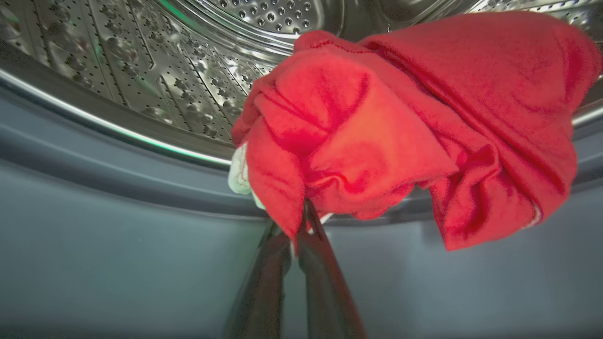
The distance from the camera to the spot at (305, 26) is 30.9 centimeters.
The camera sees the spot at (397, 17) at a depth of 27.7 centimeters.
